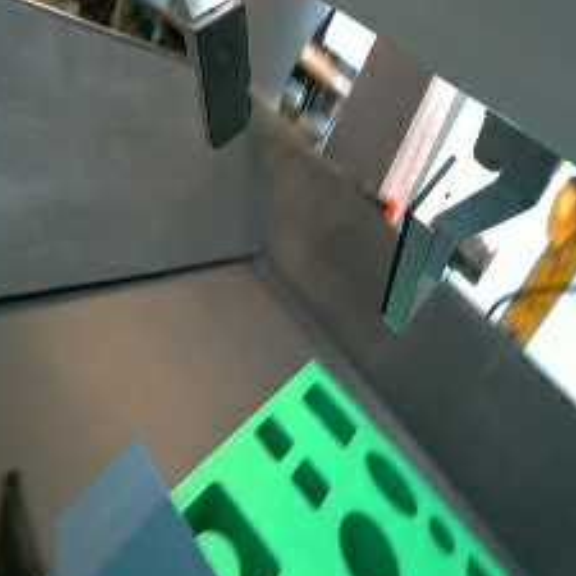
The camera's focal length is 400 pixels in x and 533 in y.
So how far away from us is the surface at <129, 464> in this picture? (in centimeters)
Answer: Roughly 16.8 cm.
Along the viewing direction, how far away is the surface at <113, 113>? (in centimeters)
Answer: Roughly 43.5 cm.
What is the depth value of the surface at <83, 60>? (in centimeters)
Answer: Roughly 41.3 cm.
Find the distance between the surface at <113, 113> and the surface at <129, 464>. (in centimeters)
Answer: Roughly 35.6 cm.
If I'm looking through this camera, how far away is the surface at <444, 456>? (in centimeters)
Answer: Roughly 49.1 cm.
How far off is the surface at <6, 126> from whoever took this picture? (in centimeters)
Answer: Roughly 34.7 cm.
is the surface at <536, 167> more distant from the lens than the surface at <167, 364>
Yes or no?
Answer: No.
